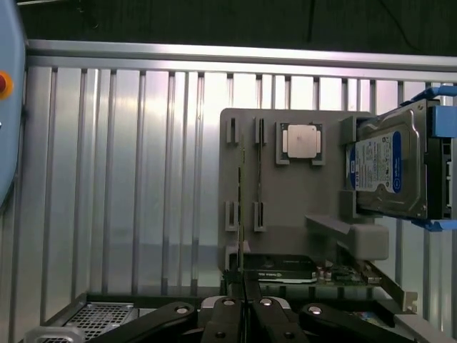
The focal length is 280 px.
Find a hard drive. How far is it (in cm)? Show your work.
Pixel: (397, 171)
Opposite edges: (398, 108), (398, 216)
Size in pixels = 216 - 108 = 108 px
Actual size ≈ 10.2 cm
Depth = focal length · actual size / size in pixels = 280 · 10.2 / 108 = 26.4 cm
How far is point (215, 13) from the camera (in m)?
1.273
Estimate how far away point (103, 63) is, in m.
0.381
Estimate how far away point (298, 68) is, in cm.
38.7
